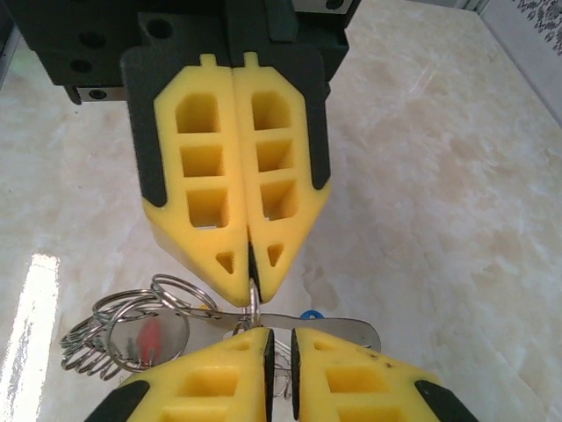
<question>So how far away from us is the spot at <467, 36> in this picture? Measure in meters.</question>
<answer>~0.591 m</answer>
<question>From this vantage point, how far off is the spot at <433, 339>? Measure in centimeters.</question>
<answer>~28.9 cm</answer>
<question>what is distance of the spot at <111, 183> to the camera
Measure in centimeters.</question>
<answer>~29.8 cm</answer>
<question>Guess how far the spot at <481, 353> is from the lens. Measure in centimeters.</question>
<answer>~29.2 cm</answer>
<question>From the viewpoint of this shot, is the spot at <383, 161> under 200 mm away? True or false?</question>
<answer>false</answer>
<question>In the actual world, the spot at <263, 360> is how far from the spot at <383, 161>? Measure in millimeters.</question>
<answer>~346 mm</answer>
